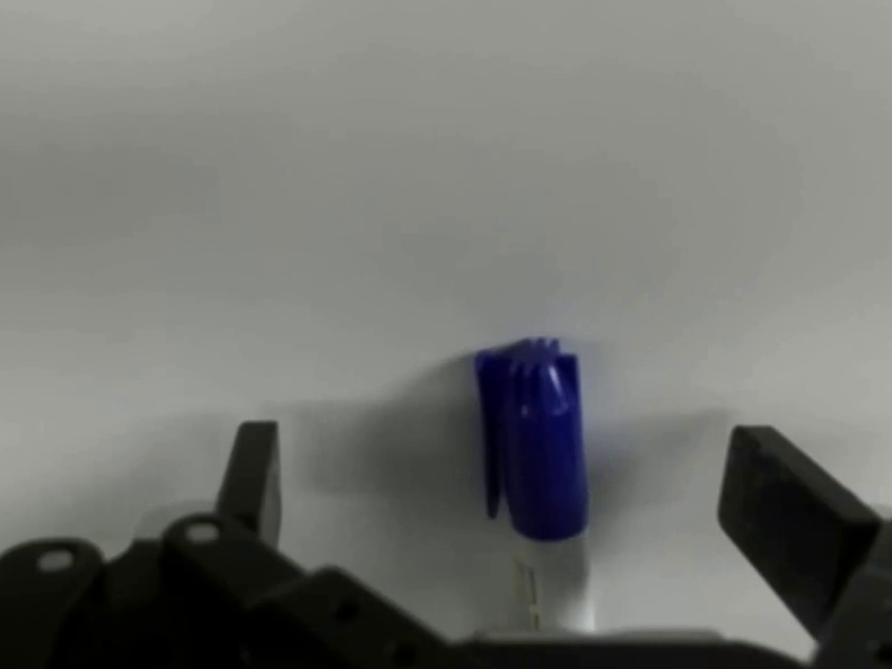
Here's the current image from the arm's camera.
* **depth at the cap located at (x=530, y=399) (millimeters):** 160
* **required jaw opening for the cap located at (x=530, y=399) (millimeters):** 20
